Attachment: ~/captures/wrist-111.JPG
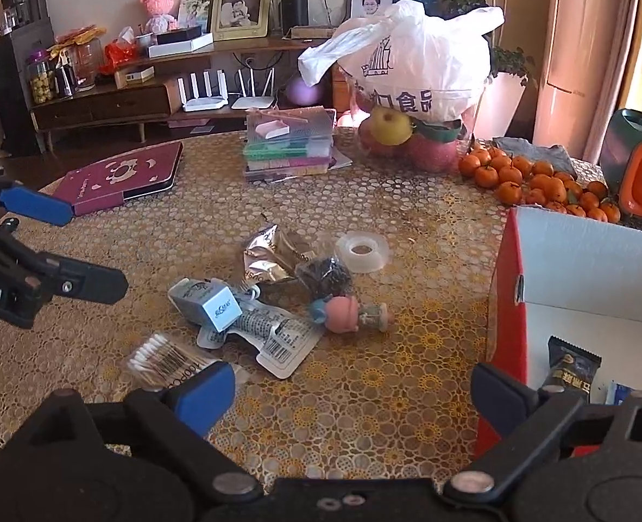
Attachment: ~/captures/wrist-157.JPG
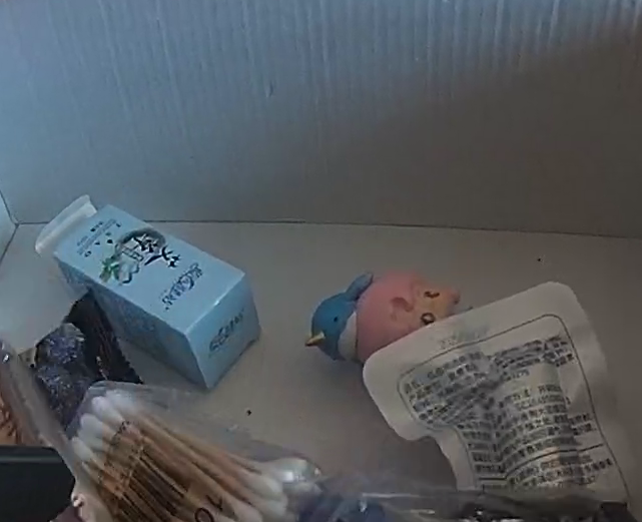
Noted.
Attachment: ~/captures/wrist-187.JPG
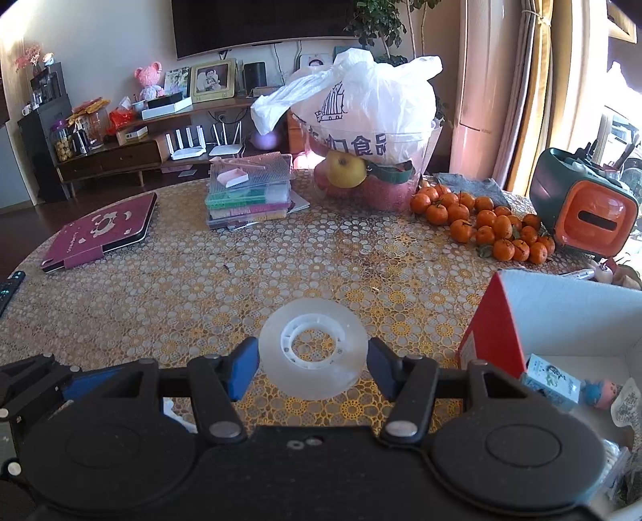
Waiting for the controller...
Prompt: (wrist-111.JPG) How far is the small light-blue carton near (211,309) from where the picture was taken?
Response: approx. 33.4 centimeters

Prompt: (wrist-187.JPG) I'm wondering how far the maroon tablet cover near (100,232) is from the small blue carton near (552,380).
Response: approx. 68.2 centimeters

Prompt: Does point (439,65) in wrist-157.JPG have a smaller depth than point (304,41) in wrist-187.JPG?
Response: yep

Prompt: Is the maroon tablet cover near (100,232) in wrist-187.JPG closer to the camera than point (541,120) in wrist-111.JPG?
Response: yep

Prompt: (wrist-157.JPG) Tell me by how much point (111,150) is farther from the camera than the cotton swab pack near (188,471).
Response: approx. 9.5 centimeters

